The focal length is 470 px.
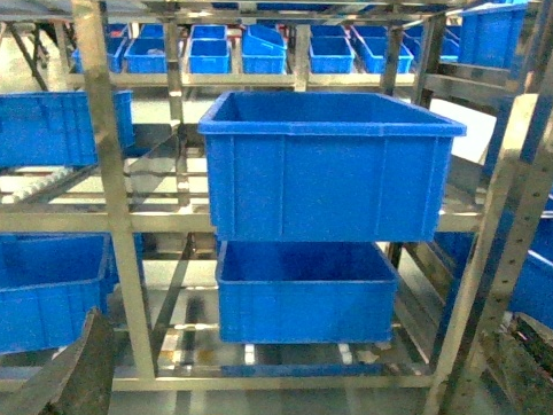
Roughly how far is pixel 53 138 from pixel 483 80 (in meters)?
1.013

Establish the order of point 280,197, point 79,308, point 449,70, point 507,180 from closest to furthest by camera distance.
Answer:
point 280,197 → point 507,180 → point 79,308 → point 449,70

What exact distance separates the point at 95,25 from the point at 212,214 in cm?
31.7

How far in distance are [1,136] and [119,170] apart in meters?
0.496

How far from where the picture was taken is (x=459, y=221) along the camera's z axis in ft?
2.730

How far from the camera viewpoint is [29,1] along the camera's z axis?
37.47 inches

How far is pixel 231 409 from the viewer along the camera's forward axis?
123.5cm

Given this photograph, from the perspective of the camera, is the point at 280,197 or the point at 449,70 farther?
the point at 449,70

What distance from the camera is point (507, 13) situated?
48.42 inches

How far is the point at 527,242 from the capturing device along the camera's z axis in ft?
2.972

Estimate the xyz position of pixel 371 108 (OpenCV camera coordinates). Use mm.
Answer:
(209, -220, 1049)

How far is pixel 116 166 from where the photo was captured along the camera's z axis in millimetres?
746

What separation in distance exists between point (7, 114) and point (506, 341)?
1.174 metres

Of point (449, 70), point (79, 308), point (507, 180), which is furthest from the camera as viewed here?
point (449, 70)

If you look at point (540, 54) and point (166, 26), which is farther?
point (166, 26)

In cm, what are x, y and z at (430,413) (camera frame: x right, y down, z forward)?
(36.7, 49.3, 108.4)

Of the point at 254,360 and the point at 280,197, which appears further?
the point at 254,360

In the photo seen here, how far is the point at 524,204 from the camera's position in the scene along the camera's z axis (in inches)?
34.13

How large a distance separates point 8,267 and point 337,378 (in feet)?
3.000

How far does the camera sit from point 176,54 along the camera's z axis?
135.2cm

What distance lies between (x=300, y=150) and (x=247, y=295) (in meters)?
0.533

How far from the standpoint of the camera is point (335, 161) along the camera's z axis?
61.7cm

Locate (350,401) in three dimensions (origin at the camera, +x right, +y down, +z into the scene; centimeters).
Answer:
(20.6, 54.5, 127.0)
